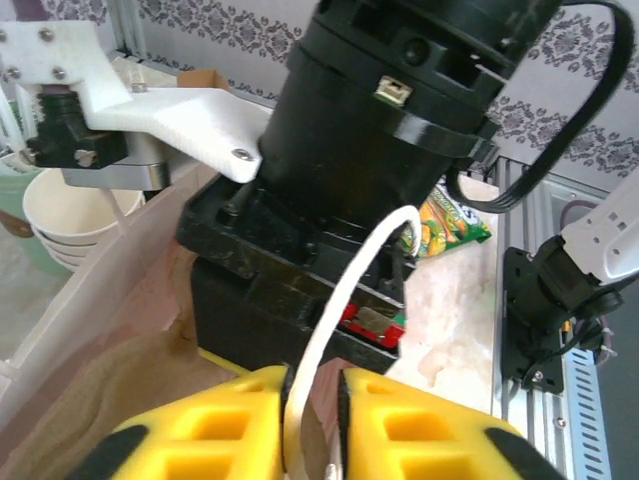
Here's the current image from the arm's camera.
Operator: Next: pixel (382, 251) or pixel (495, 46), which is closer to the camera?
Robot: pixel (495, 46)
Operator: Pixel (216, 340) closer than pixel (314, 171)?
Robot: no
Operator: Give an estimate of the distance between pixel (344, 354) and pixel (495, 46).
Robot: roughly 8.2 centimeters
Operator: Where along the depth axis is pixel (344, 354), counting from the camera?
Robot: roughly 10.4 centimeters
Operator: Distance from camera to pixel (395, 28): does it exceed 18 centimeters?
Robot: no
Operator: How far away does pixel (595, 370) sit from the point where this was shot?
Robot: roughly 47.6 centimeters
